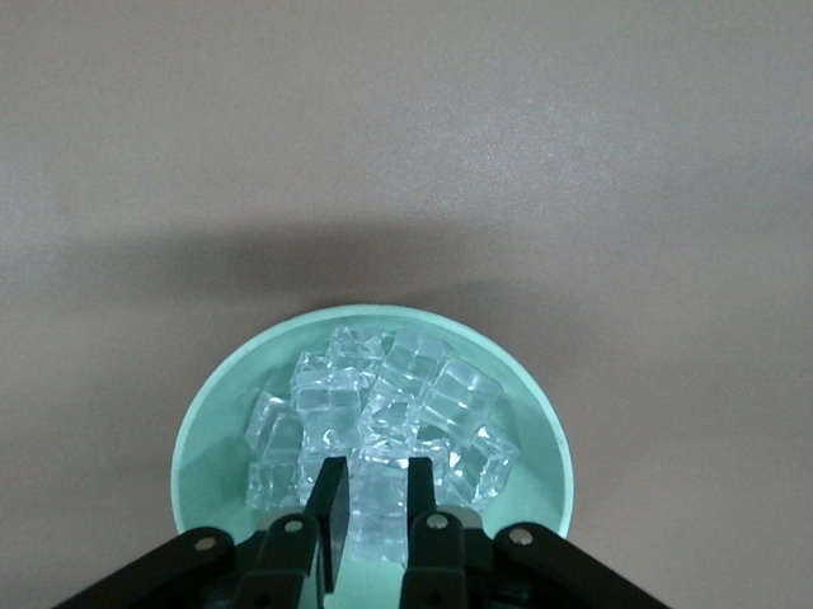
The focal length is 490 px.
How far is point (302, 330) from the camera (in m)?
0.169
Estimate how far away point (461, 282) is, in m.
0.204
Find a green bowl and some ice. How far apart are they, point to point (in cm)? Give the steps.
Green bowl: at (210, 459), depth ≈ 17.9 cm
Ice: at (461, 399), depth ≈ 19.0 cm
Gap across the image ≈ 9.5 cm
Depth gap = 19.0 − 17.9 = 1.1 cm
Total distance = √(gap across the image² + depth gap²) = √(9.5² + 1.1²) = 9.6 cm
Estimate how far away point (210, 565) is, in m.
0.103
